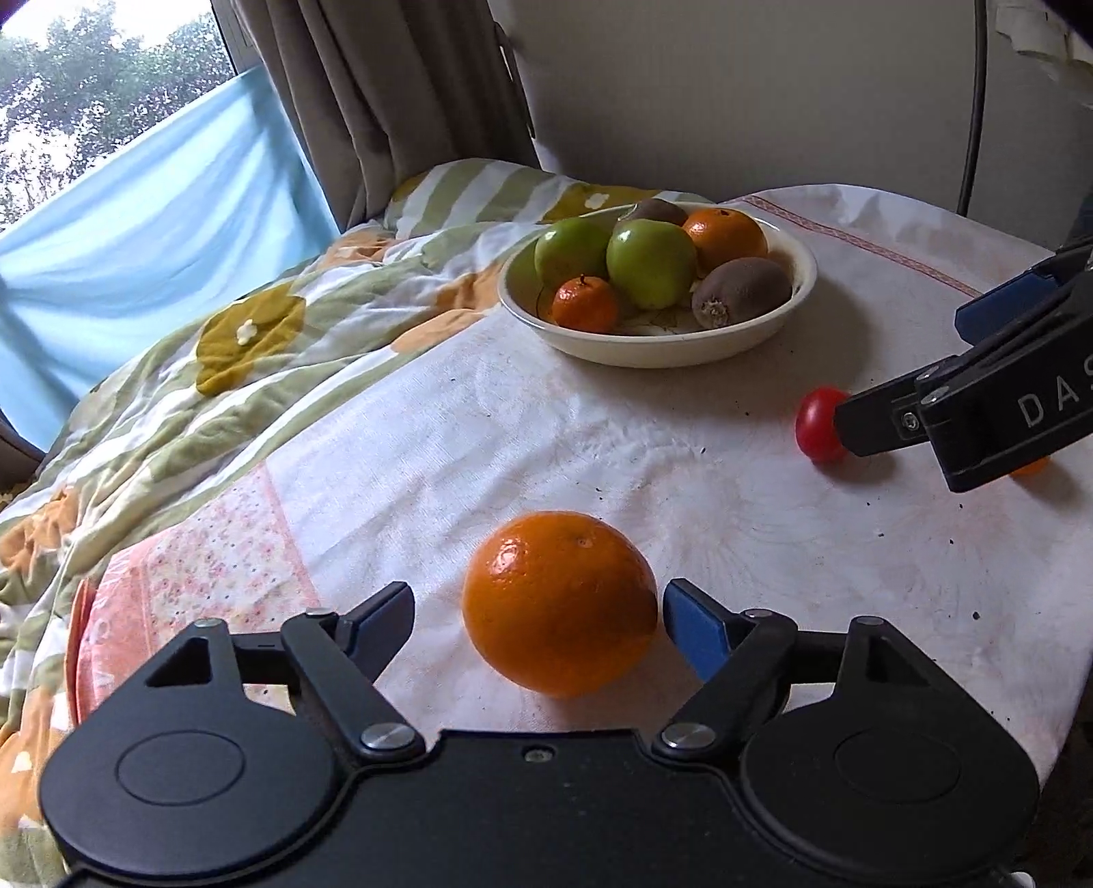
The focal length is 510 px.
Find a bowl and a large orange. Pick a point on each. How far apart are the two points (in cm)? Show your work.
Bowl: pixel (669, 337), depth ≈ 22.7 cm
Large orange: pixel (559, 596), depth ≈ 12.8 cm
Difference across the image ≈ 11.0 cm
Depth difference = 22.7 − 12.8 = 9.9 cm
Straight-line distance = √(difference across the image² + depth difference²) = √(11.0² + 9.9²) = 14.8 cm
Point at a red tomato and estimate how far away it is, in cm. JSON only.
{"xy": [818, 439], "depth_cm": 19.5}
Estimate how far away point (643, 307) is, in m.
0.286
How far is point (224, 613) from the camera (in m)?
0.220
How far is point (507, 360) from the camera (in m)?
0.304
